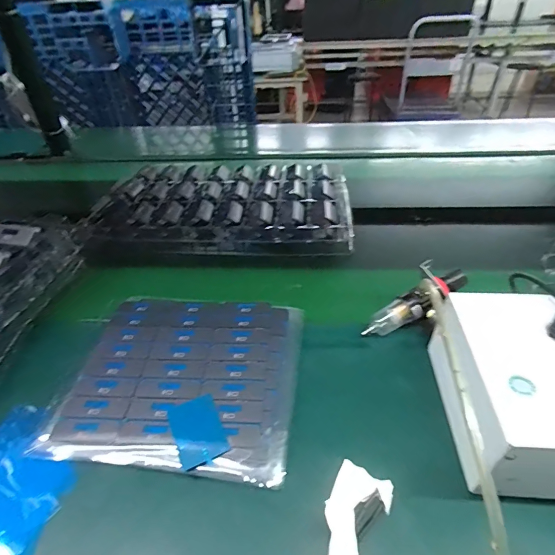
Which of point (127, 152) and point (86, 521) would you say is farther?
point (127, 152)

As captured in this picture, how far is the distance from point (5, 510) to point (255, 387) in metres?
0.26

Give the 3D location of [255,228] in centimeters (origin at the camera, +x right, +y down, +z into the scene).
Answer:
(-4.0, -8.7, 65.6)

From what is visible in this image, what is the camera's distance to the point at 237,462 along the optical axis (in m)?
0.36

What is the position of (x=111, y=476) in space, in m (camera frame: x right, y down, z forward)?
(-0.163, 0.196, 0.361)

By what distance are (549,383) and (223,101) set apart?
137.4cm

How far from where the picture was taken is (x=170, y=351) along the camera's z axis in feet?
1.52

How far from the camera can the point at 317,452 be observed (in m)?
0.38

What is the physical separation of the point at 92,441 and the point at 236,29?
135.0cm

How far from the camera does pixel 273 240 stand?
0.66m

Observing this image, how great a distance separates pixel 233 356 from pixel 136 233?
34.4 cm

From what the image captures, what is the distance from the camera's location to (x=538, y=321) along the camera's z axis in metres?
0.37

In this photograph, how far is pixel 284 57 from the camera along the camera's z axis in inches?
99.84

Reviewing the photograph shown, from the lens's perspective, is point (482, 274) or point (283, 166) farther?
point (283, 166)

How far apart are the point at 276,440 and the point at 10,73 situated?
3.820ft

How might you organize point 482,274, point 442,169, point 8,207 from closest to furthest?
point 482,274
point 442,169
point 8,207

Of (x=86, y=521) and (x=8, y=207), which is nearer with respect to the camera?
(x=86, y=521)

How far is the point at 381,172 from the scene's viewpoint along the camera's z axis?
95.2 cm

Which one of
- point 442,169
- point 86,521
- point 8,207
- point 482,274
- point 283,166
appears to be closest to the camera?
point 86,521

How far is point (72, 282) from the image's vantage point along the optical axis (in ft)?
1.95

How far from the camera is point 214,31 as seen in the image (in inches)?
49.39

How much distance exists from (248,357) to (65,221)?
0.37 metres

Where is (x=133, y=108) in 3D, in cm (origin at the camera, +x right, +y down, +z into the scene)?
(-56.7, -66.9, 144.6)
